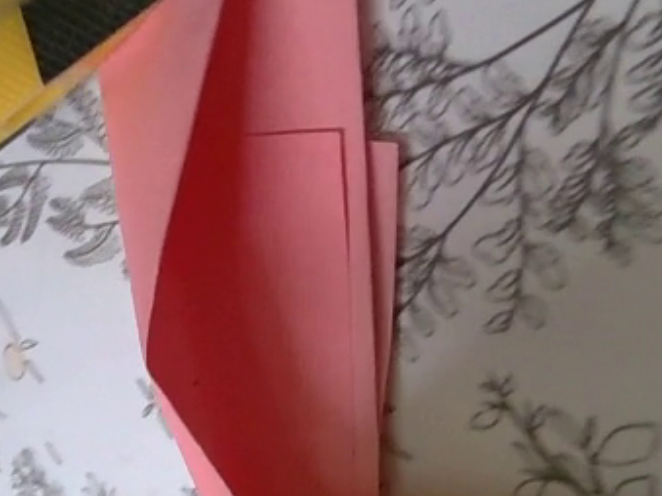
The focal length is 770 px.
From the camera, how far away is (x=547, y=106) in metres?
0.07

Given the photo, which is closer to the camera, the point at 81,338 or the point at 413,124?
the point at 413,124

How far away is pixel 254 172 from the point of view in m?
0.10

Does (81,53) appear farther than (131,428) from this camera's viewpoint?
No

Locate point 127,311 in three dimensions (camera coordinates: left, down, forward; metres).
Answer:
(0.034, 0.010, 0.123)

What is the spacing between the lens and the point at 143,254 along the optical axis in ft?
0.37

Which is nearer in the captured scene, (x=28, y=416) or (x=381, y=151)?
(x=381, y=151)

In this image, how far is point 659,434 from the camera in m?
0.07

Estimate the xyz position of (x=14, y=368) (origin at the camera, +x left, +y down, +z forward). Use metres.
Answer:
(0.067, 0.025, 0.154)

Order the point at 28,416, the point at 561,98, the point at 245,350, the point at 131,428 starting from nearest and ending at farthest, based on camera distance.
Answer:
the point at 561,98, the point at 245,350, the point at 131,428, the point at 28,416

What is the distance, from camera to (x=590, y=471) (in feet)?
0.25

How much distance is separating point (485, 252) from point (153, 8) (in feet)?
0.19

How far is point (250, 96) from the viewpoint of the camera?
0.09m

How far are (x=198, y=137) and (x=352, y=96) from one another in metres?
0.03

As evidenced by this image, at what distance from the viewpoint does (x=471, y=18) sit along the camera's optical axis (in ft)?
0.25

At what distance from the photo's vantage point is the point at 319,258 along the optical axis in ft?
0.30

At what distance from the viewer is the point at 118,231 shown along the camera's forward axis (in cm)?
12.2

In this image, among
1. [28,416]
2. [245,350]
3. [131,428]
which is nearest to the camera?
[245,350]

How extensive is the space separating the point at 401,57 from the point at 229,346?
0.04m

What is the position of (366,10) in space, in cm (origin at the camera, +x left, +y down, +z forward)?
(-0.4, -2.6, 8.5)

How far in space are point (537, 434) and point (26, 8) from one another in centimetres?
7.5

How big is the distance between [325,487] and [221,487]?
0.073ft
